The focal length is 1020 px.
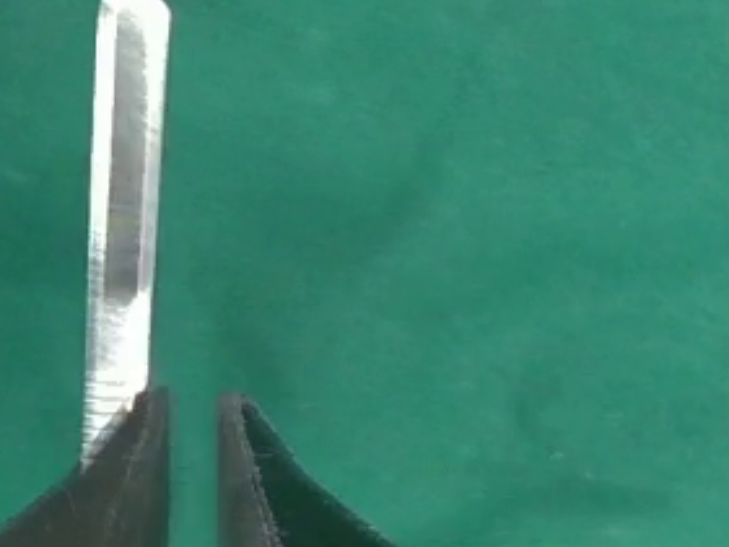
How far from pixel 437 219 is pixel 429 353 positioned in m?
0.026

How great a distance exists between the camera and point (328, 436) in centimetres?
18.9

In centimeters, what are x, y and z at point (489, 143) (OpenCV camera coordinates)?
(2.0, -2.1, 17.5)

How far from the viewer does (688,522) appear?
0.730 feet

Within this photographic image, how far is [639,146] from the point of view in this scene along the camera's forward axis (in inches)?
7.19

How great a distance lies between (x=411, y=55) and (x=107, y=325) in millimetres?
66

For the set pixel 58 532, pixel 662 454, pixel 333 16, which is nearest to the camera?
pixel 58 532

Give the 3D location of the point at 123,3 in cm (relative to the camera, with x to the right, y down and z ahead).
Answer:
(-3.6, -4.0, 14.8)

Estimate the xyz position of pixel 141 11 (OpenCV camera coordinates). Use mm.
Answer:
(-33, -39, 149)

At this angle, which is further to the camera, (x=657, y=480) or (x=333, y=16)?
(x=657, y=480)

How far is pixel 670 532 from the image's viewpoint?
0.223 m

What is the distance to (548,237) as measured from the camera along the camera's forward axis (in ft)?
0.607

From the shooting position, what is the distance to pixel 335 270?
176 mm

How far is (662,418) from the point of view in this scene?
20.9 cm

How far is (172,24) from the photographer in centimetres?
15.1

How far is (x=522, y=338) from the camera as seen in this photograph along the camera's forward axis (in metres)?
0.192

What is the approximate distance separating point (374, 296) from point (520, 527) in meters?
0.063

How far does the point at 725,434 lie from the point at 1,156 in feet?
0.493

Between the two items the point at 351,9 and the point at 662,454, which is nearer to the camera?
the point at 351,9

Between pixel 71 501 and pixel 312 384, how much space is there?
8.4 centimetres

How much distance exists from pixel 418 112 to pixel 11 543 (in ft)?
0.337

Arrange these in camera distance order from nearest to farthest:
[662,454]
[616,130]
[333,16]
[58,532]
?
[58,532] → [333,16] → [616,130] → [662,454]

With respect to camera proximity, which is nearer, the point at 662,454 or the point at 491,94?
the point at 491,94
